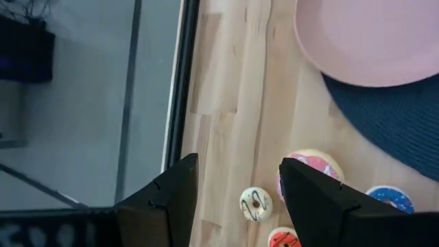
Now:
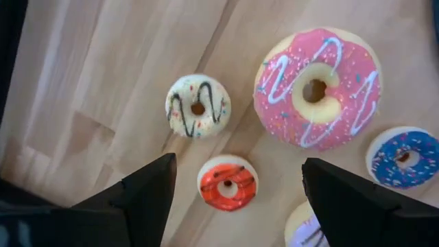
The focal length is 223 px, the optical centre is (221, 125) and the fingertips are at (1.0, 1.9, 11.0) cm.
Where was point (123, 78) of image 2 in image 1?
[219, 197]
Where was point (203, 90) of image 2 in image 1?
[254, 195]
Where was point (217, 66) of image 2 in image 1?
[259, 179]
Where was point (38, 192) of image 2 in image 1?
out of view
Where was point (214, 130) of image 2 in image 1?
[266, 214]
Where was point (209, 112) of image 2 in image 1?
[261, 205]
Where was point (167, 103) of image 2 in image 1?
[240, 205]
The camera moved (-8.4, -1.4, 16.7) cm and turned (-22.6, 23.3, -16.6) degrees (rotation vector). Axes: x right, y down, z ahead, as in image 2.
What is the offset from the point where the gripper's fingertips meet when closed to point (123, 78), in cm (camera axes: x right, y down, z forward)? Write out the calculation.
Same point in image 1: (219, 197)
Lens distortion: small, but the parallax is too slight for a reliable depth
Depth by eye ~ 17.4 cm
Right of the camera = (x - centre x) * depth / focal length = (123 - 221) * 17.4 / 223 = -7.6 cm
Down from the camera = (y - centre y) * depth / focal length = (78 - 125) * 17.4 / 223 = -3.7 cm
Offset = (right, down, depth) - fingertips = (-7.6, -3.7, 17.4) - (1.0, 1.9, 11.0) = (-8.6, -5.6, 6.4) cm
Would the fingertips close on that exact spot? no
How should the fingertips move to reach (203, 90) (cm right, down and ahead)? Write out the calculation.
Same point in image 1: (254, 195)
Lens distortion: small
With the camera's turn undone = (254, 195) rotated by (22.6, -23.3, 16.6) degrees = (154, 99)
Shift in x = 154 - 203 = -49 px
Pixels from centre = 154 - 221 = -67 px
Depth = (focal length * move right - pixels from centre * move ahead) / shift = (223 * (-8.4) - (-67) * 16.7) / (-49) = (-1873.2 - (-1118.9)) / (-49) = -754.3 / (-49) = 15.4 cm
Right of the camera = (x - centre x) * depth / focal length = (203 - 221) * 15.4 / 223 = -1.2 cm
Down from the camera = (y - centre y) * depth / focal length = (90 - 125) * 15.4 / 223 = -2.4 cm
Offset = (right, down, depth) - fingertips = (-1.2, -2.4, 15.4) - (1.0, 1.9, 11.0) = (-2.2, -4.3, 4.4) cm
Would the fingertips close on that exact spot? no
